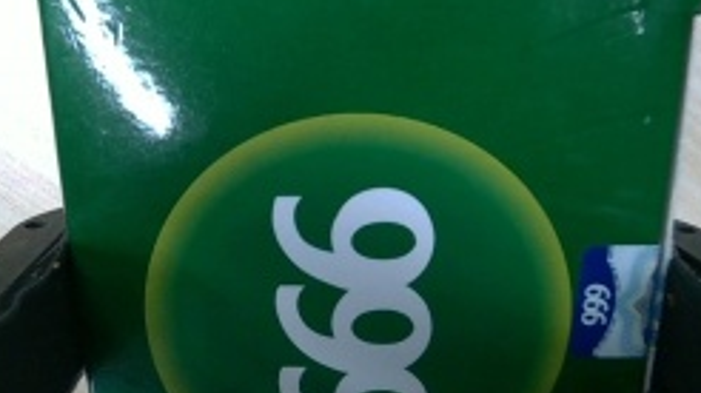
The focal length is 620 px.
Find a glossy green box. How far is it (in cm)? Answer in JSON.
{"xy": [366, 146], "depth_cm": 6.5}
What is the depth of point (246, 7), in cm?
6.2
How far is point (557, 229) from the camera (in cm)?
6.6
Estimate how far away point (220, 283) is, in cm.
7.0
